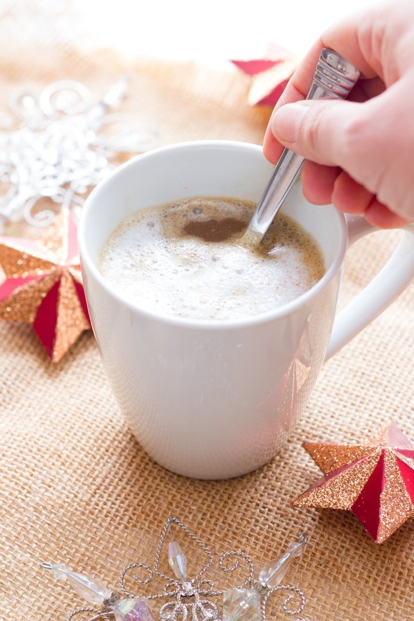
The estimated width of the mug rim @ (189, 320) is 3 inches.
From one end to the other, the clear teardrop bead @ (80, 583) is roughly 1 inch.
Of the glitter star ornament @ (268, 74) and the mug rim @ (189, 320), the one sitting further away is the glitter star ornament.
